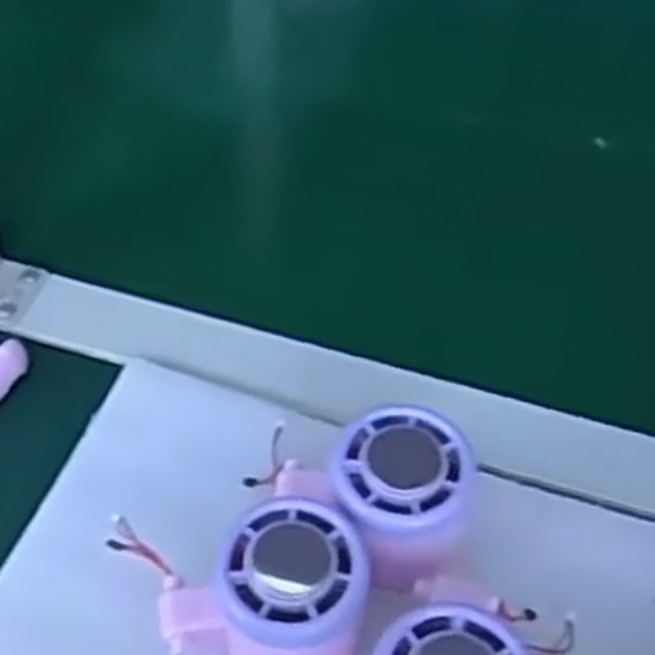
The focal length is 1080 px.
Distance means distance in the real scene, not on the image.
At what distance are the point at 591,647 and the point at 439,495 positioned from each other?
0.088 meters

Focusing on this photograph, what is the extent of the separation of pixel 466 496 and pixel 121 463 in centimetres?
15.5

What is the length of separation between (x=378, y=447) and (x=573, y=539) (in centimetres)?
9.8

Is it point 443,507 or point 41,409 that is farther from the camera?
point 41,409

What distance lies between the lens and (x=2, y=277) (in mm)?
561

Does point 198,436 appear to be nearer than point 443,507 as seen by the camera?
No

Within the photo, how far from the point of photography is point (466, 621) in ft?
1.261

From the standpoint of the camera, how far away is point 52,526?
453mm

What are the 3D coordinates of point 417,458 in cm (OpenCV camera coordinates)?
(3.4, 5.0, 42.1)

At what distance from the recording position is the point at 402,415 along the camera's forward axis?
438mm

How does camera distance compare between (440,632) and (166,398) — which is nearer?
(440,632)

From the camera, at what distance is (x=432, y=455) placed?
422mm

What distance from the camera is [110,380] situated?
507 mm

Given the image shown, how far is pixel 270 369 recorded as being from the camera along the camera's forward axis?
557 millimetres

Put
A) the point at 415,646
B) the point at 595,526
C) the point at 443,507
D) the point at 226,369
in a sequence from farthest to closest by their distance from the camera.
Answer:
the point at 226,369 > the point at 595,526 > the point at 443,507 > the point at 415,646

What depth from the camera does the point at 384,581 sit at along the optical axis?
421mm

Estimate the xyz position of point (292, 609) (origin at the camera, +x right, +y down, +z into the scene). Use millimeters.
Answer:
(-12, 99, 384)

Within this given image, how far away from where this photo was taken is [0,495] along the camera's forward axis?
1.531ft

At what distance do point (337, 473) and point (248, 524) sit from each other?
4.2cm

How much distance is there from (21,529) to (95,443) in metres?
0.050

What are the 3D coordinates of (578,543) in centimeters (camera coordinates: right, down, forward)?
(10.4, 8.9, 45.9)

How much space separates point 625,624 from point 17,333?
0.313m

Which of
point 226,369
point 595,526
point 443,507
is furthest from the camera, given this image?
point 226,369
